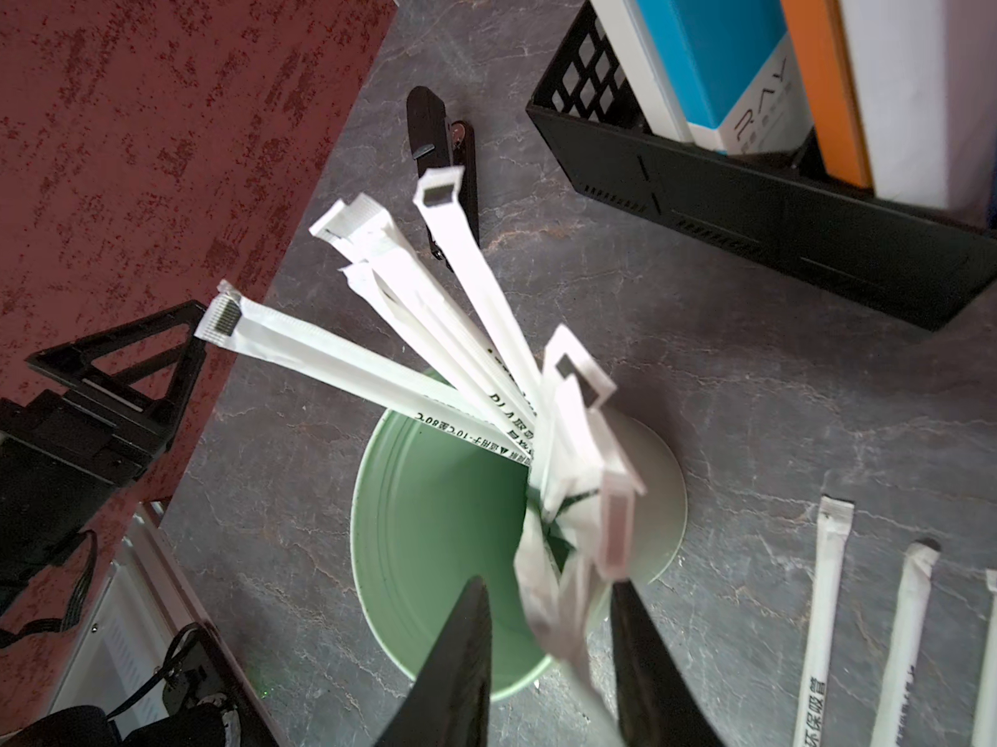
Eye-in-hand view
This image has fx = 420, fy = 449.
1. Which way is the mint-green cup at column 442, row 493 from the fingertips, left or right, and how far? [centimetres]
Probably 5.5 cm to the left.
2. Along the approach axis only, how far from the fingertips to the mint-green cup at column 442, row 493? [centimetres]
I'd say 9.3 cm.
